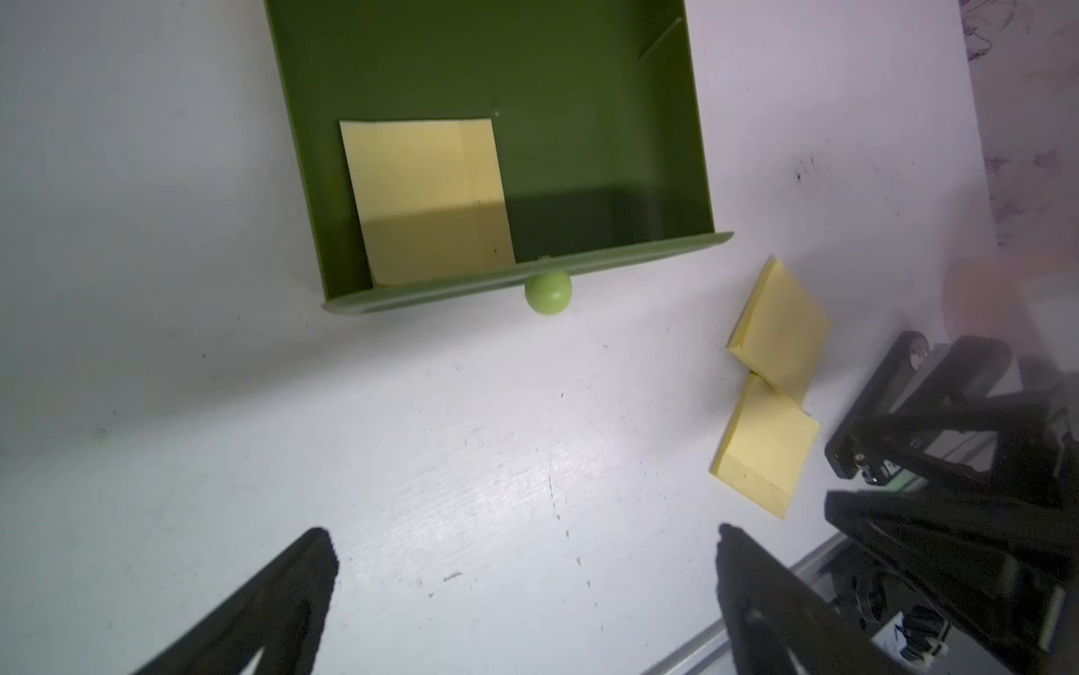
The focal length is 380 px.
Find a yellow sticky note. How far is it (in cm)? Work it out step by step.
Position in the image: (425, 176)
Endpoints: (357, 206), (500, 181)
Size in the image = √((500 - 357)² + (206 - 181)²) = 145 px
Actual size ≈ 7.7 cm
Distance = focal length · actual size / size in the image = 380 · 7.7 / 145 = 20.2 cm
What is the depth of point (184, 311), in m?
0.171
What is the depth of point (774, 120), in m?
0.296
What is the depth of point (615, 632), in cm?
24.3
